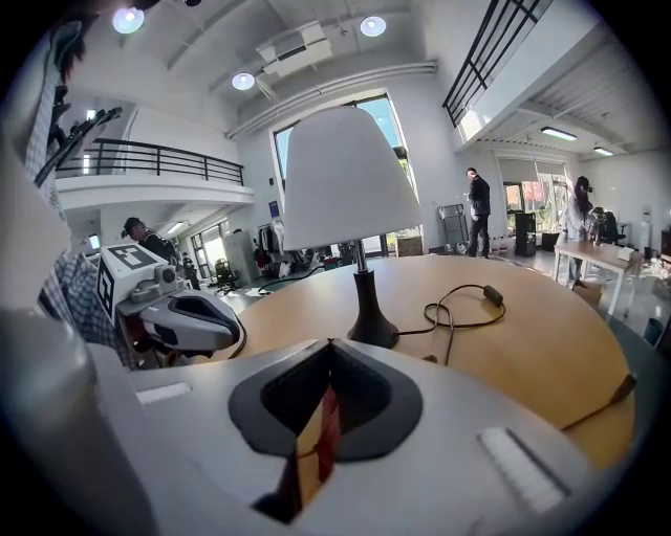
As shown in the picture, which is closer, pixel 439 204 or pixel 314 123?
pixel 314 123

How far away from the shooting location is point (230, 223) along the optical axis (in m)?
4.695

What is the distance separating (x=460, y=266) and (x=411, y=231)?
356.3 cm

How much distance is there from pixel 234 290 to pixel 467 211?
237.81 inches

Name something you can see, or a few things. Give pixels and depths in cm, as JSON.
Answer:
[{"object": "lamp", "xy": [347, 183], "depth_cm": 14.9}]

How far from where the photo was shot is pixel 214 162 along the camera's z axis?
3195 mm

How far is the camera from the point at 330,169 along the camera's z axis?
15.2 cm

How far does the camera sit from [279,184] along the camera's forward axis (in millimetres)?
4021

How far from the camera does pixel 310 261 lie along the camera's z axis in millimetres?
4364

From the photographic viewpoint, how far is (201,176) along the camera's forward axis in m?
2.906

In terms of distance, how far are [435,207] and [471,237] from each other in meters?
1.134

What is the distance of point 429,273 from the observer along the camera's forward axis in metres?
0.494

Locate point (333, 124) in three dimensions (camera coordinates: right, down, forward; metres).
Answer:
(0.000, -0.161, 0.147)

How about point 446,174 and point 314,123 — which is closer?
point 314,123

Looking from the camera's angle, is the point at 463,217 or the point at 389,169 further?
the point at 463,217

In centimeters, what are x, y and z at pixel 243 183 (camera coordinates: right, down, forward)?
(-279.5, -249.3, 422.1)

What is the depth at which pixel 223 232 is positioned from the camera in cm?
484.5

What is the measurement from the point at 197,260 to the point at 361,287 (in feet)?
24.150
